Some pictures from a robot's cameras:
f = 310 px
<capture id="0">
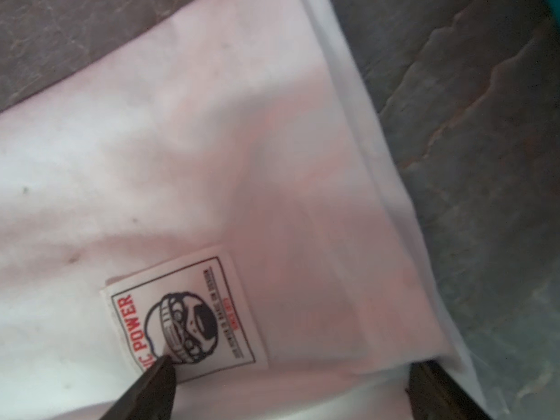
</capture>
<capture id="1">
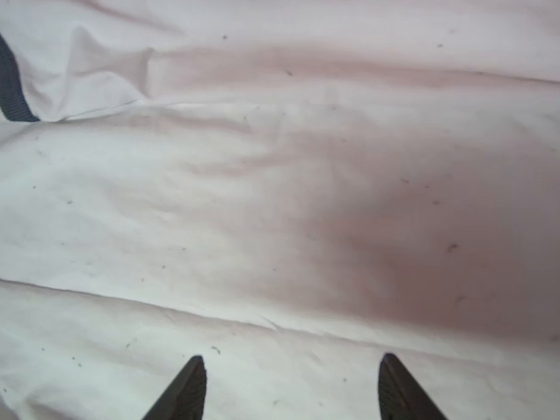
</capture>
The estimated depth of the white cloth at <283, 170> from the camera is 17.7 cm.
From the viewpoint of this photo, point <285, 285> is 17.7 cm away.
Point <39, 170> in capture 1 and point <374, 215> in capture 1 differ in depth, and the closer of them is point <374, 215> in capture 1.
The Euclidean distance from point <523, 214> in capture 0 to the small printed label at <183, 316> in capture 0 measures 11.3 cm.
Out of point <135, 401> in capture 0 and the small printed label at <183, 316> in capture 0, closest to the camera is point <135, 401> in capture 0.
